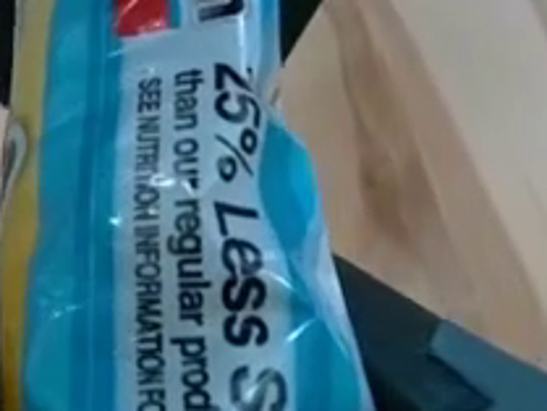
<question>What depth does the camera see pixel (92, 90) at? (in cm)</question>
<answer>6.9 cm</answer>
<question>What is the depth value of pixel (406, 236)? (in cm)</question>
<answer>24.6 cm</answer>
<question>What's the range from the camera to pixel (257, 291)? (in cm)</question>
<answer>6.6 cm</answer>
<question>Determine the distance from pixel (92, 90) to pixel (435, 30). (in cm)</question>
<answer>20.1 cm</answer>
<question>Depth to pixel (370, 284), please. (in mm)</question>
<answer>91 mm</answer>
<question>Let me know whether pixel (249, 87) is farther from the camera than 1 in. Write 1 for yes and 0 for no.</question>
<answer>1</answer>
